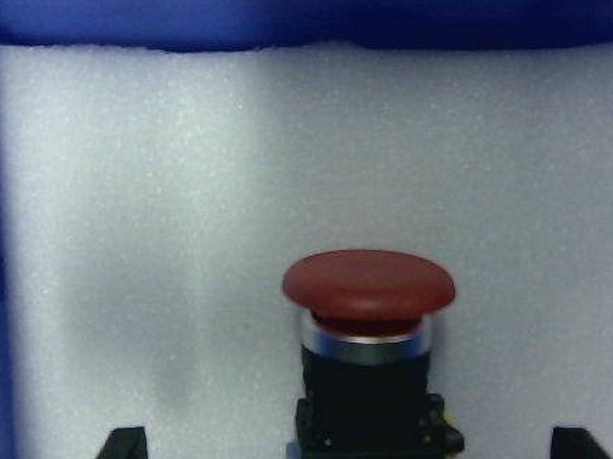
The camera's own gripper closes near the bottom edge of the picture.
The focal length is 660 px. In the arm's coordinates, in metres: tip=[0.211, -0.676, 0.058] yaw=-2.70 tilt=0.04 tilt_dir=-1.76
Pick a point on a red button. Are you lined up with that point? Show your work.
Red button: at (370, 402)
Going straight down, the gripper lands at: (355, 440)
Offset right in the image ~ 0.003 m
Offset up in the image ~ 0.015 m
Image right, in the arm's axes = (cos(yaw), sin(yaw)) = (cos(-2.70), sin(-2.70)) = (-0.904, -0.427)
Image up, in the arm's axes = (-sin(yaw), cos(yaw)) = (0.427, -0.904)
Move = offset right * image right + offset up * image up = 0.003 * (-0.904, -0.427) + 0.015 * (0.427, -0.904) = (0.004, -0.015) m
Goal = tip + move = (0.211, -0.676) + (0.004, -0.015) = (0.215, -0.691) m
Length of the move = sqrt(0.004**2 + (-0.015)**2) = 0.016 m
Lined up (within 0.02 m)? 0.016 < 0.02, so yes
